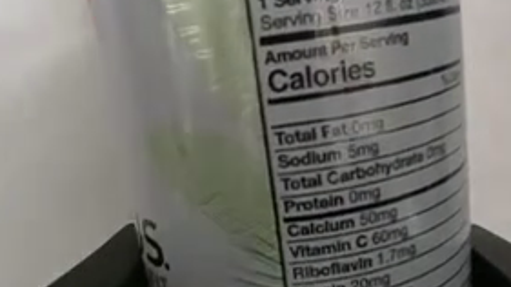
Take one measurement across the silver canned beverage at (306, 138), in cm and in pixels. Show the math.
True size ≈ 4.1 cm
Opposite edges: (140, 149), (465, 128)
Apparent size = √((465 − 140)² + (149 − 128)²) = 326 px
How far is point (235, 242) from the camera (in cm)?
7.0
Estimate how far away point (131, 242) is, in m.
0.095
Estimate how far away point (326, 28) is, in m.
0.064
